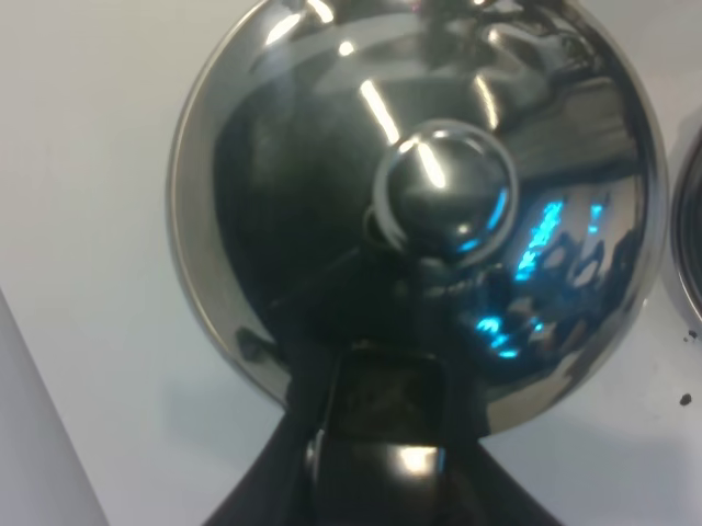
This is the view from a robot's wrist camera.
The point at (111, 109) — depth?
approx. 28.7 centimetres
Give the depth of the point at (72, 102) relative to the camera.
approx. 29.7 centimetres
Checking: how far is the point at (668, 378) from my camera right now?
approx. 19.9 centimetres
distance from the point at (169, 458) to the point at (154, 265)?
approx. 9.0 centimetres
Give me the range from the camera to the point at (169, 458).
approx. 30.9 centimetres
I'm trying to figure out if the point at (45, 507) or the point at (154, 265) is closer to the camera. Which?
the point at (154, 265)
